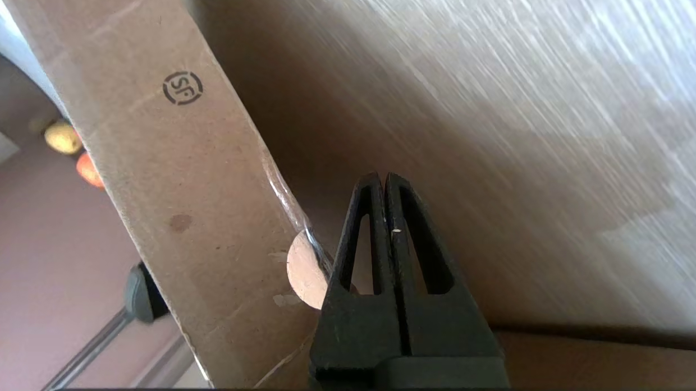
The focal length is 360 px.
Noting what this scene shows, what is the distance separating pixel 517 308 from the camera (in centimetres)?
21.2

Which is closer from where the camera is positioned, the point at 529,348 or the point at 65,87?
the point at 65,87

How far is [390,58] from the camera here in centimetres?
15.5

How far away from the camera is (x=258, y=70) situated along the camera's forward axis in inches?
8.82

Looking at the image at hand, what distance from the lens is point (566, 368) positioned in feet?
0.597

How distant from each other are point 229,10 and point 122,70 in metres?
0.082

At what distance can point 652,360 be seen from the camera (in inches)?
6.34

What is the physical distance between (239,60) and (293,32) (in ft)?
0.208

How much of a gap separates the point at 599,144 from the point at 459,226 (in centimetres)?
8.7

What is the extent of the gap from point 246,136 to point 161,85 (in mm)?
40

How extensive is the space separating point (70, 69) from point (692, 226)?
24.1 centimetres

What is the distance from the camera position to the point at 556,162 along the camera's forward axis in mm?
138

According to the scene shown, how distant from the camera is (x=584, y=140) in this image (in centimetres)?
12.6

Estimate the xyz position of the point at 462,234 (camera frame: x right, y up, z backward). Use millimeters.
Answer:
(64, -22, -201)

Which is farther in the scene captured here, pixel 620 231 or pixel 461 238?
pixel 461 238

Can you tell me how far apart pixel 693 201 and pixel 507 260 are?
8.6 cm

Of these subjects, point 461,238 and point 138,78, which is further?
point 461,238

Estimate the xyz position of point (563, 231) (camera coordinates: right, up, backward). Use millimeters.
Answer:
(95, -16, -158)

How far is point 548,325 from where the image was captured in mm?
204

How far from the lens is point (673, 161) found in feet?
0.371

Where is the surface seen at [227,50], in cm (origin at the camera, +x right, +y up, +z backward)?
(-7.7, 9.2, -23.1)
